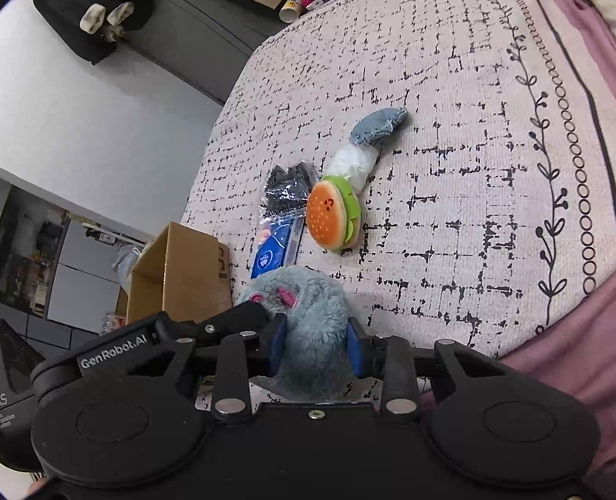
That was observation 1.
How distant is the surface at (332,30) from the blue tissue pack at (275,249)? 0.419 metres
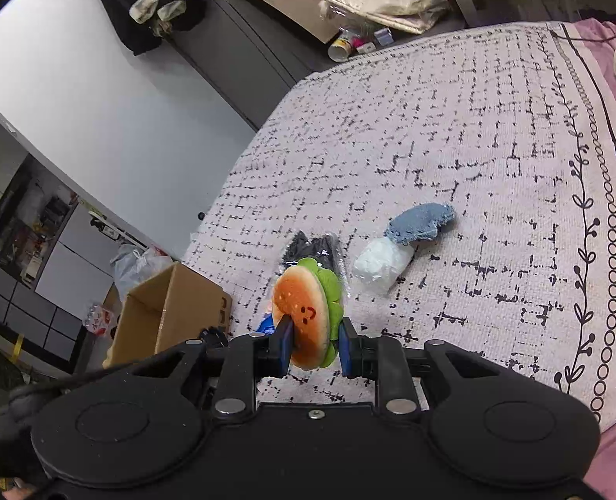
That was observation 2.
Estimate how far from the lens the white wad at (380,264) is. 0.212 metres
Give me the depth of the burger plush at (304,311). 0.133 metres
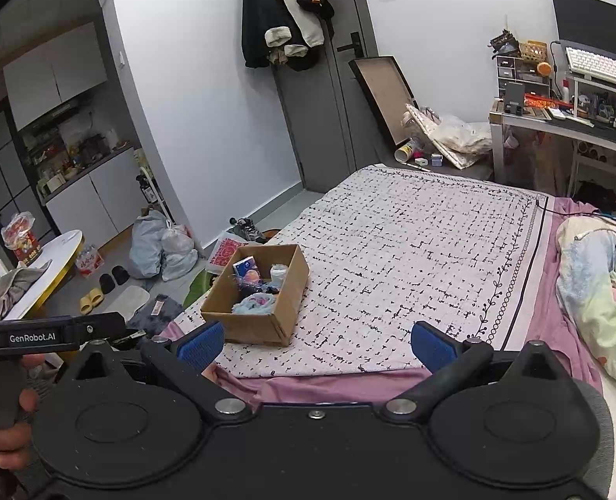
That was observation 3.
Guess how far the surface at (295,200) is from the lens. 2.026 metres
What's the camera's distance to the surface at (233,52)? 1.382 metres
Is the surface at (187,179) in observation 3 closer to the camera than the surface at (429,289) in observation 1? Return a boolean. false
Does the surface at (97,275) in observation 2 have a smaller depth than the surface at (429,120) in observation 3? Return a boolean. false
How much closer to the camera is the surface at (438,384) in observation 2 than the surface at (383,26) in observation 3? 0.979 metres
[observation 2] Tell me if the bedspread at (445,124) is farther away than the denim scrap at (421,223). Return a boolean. true
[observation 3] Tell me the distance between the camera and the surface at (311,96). 1.597 metres
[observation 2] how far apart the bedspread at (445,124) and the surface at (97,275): 2.580 metres
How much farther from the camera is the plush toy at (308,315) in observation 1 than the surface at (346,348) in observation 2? 0.032 metres
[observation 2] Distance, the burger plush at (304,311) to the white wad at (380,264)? 0.098 metres
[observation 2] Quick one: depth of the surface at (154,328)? 0.392 metres
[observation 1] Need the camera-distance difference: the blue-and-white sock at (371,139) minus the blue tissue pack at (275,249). -0.064 metres
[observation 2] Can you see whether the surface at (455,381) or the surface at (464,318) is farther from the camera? the surface at (464,318)
